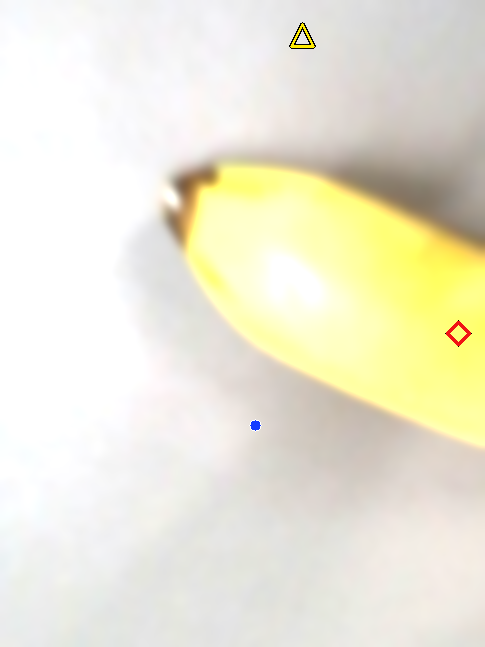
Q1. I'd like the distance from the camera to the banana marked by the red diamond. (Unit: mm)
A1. Approx. 150 millimeters

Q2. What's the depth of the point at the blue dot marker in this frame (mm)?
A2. Approx. 186 millimeters

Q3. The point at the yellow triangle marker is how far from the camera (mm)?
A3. Approx. 174 millimeters

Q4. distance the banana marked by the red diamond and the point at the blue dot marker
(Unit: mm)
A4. Approx. 55 millimeters

